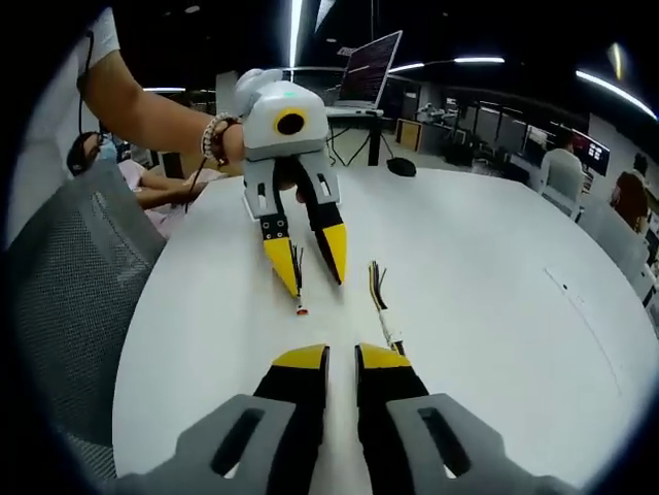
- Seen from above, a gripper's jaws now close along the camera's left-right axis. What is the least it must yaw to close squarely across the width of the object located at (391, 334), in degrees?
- 20 degrees.
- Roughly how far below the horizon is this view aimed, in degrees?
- 37 degrees.
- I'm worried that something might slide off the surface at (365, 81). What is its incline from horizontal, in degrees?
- 74 degrees.
